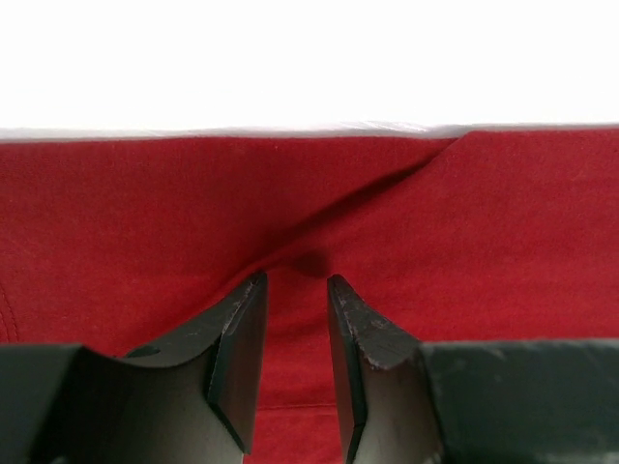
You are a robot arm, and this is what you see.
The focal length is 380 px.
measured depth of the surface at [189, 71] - 0.119 m
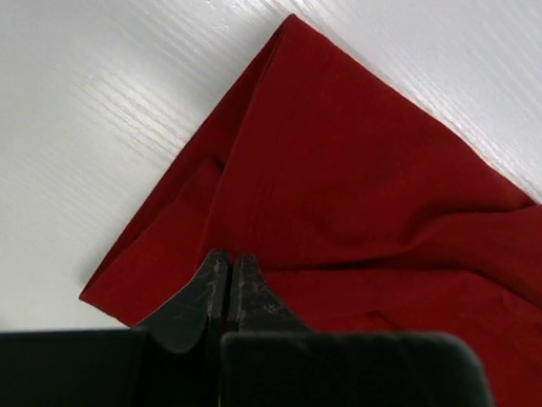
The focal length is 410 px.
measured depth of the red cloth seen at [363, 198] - 0.235 m
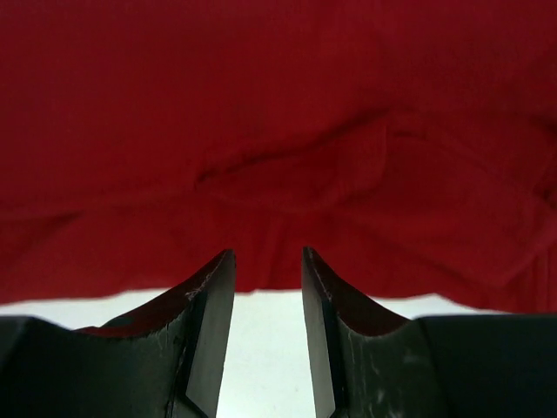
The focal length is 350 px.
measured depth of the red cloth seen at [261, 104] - 0.199 m
